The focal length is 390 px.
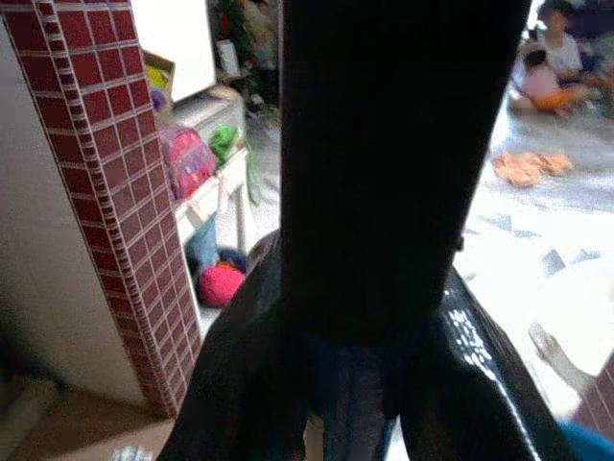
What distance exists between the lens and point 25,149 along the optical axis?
0.593 m

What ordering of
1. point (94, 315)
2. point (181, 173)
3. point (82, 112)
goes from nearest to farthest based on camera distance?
point (82, 112) < point (94, 315) < point (181, 173)

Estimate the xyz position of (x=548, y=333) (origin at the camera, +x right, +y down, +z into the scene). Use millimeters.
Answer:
(624, 275, 1002)

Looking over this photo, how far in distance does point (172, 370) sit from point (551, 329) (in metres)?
0.939

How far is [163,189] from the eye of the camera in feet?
2.448

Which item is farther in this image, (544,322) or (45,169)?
(544,322)

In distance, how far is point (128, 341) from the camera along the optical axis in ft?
2.550

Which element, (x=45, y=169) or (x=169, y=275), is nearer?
(x=45, y=169)

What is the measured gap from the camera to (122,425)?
35.00 inches

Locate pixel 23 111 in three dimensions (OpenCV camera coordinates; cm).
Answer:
(-40.0, -16.3, 55.6)

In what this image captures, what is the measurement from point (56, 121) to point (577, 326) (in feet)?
4.013

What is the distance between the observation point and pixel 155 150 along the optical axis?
0.708 metres

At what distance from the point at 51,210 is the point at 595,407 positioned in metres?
1.080

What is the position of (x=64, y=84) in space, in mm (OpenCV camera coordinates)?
(-315, -186, 512)

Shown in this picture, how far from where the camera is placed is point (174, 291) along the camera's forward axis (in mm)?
824

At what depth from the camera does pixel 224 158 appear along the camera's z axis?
3.655 ft

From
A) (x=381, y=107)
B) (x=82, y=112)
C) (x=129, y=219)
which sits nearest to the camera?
(x=381, y=107)

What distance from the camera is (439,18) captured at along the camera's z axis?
0.054m

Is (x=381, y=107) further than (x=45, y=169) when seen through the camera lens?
No

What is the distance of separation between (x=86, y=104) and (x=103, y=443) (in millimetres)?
731

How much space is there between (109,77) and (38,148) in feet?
0.493

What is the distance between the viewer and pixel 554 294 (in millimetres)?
1066

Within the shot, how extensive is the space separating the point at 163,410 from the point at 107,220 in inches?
19.69
